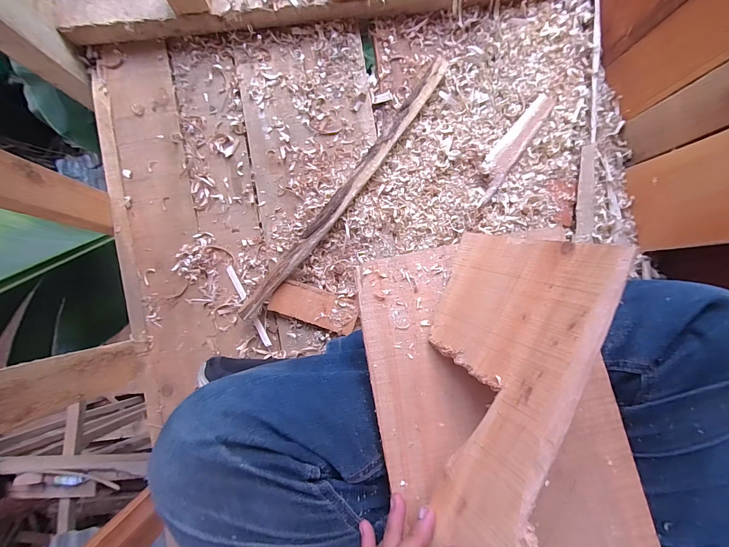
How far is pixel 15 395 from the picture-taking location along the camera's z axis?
11.62 inches

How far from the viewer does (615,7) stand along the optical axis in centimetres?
45.0

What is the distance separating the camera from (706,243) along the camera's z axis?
387 millimetres

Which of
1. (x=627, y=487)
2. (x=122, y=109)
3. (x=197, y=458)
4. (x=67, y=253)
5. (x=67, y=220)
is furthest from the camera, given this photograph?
(x=67, y=253)

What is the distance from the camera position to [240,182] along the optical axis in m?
0.46

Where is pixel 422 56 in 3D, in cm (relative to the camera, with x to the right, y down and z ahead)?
(8.1, -30.7, 47.9)

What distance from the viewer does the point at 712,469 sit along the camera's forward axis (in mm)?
276

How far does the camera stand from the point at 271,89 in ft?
1.52

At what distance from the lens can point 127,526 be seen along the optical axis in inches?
15.32

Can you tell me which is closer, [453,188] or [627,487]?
[627,487]

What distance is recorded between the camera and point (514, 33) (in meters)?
0.48

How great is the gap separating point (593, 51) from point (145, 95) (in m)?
0.61

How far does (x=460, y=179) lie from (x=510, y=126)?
10.3 cm

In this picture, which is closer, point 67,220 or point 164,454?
point 164,454

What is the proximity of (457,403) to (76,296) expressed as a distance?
0.91m

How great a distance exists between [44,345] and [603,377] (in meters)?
1.00

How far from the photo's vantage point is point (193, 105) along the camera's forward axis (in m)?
0.46

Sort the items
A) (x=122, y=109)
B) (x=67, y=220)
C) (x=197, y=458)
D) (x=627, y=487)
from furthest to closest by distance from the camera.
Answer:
(x=122, y=109) > (x=67, y=220) > (x=627, y=487) > (x=197, y=458)

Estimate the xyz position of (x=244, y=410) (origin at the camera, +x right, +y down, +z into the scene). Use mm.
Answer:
(-94, 107, 265)

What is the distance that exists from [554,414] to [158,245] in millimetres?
478

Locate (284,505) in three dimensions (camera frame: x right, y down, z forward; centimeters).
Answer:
(-5.8, 16.8, 24.6)

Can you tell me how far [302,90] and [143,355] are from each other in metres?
0.41

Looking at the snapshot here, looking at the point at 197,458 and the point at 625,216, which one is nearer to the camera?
the point at 197,458
